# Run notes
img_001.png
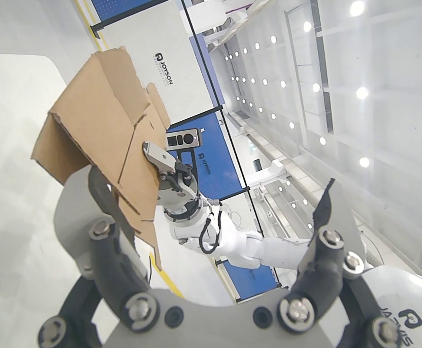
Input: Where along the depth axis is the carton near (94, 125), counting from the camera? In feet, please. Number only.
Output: 0.5
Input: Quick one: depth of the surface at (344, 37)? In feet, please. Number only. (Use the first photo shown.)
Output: 11.7
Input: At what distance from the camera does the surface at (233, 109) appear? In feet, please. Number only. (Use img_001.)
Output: 24.7
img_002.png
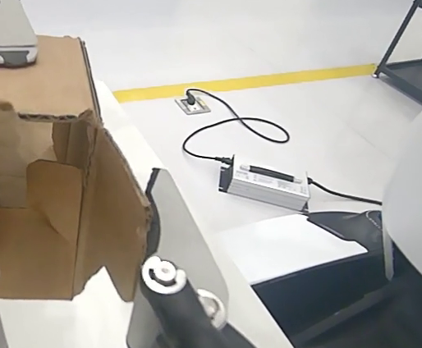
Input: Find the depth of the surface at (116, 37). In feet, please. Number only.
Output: 7.3
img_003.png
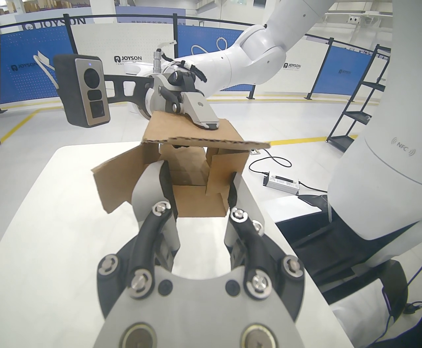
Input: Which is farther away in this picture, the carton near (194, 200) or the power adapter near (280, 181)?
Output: power adapter
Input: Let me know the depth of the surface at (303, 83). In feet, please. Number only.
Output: 10.9
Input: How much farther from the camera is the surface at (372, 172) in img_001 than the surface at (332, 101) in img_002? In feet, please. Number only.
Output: 6.4
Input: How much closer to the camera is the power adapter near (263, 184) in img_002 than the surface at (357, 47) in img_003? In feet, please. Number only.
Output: 4.9
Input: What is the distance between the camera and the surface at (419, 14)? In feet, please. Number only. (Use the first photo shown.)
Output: 7.7
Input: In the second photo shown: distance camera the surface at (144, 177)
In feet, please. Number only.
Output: 1.6
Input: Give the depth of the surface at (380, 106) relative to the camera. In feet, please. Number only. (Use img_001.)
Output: 11.2
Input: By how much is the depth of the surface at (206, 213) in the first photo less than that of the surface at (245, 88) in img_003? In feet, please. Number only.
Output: 9.2
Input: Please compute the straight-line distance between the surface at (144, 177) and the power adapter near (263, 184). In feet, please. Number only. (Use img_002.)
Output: 3.1
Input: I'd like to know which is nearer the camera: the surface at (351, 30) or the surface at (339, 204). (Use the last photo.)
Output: surface at (339, 204)
